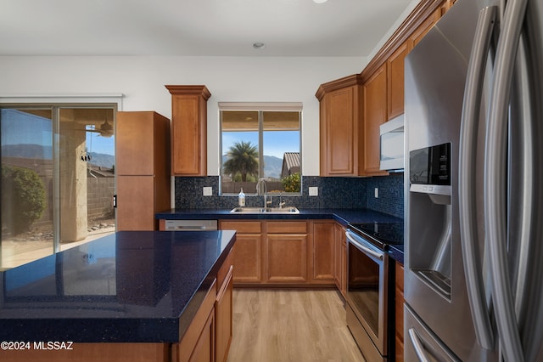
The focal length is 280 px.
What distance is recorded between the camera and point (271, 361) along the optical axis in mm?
1990

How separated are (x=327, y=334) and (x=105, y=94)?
372cm

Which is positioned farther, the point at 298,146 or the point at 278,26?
the point at 298,146

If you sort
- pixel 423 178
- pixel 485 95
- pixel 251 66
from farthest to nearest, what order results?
pixel 251 66 > pixel 423 178 > pixel 485 95

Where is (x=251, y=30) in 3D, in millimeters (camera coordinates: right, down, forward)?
(-209, -1576, 2979)

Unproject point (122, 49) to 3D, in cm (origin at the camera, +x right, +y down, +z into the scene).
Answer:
(-181, -160, 347)

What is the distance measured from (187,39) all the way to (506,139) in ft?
11.0

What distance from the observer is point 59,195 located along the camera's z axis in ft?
12.1

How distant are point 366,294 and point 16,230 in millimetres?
4333

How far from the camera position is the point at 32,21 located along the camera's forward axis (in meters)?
2.85

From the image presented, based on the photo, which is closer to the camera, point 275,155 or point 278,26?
point 278,26

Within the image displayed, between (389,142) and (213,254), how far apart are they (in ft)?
5.29

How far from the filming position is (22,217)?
370 cm

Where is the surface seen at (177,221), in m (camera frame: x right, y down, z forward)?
(-1.03, 0.44, 3.11)

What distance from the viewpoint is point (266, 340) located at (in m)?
2.24

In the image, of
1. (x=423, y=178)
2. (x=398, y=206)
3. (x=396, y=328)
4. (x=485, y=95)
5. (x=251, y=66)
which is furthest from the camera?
(x=251, y=66)

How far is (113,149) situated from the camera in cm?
368

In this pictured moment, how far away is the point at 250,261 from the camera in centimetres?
314

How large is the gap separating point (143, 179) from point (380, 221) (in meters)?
2.48

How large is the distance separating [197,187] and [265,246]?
4.02 ft

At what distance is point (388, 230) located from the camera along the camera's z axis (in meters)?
2.02

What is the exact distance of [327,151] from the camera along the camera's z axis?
3.35 metres
